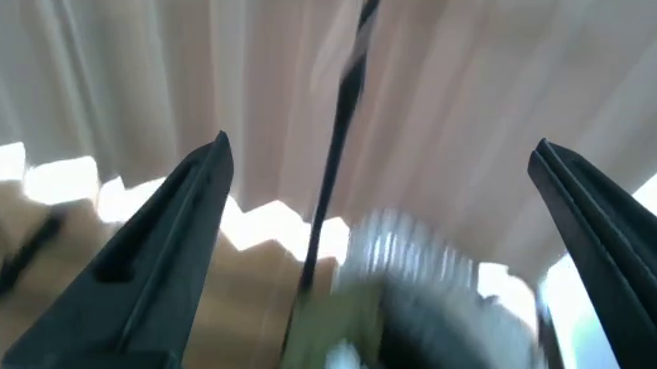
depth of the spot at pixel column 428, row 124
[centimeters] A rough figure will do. About 99 centimeters.
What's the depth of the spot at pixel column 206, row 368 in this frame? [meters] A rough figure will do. That's 1.02 meters.
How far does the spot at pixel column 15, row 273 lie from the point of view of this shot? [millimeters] I'd say 1090 millimeters.
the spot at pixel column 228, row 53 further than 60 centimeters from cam Yes.
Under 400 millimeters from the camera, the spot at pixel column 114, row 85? No.
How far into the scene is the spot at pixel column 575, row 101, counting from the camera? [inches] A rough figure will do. The depth is 35 inches.
